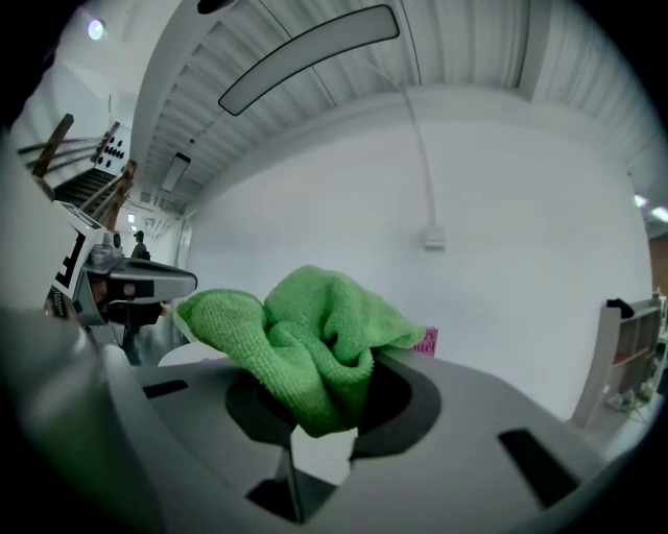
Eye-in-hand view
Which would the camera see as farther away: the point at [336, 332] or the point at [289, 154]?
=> The point at [289, 154]
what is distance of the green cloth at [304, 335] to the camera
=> 0.079 metres
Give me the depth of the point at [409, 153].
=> 0.686 metres
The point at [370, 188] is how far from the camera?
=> 0.753 metres
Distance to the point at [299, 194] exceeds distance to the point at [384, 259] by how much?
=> 0.290 metres
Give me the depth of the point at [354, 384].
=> 0.067 metres
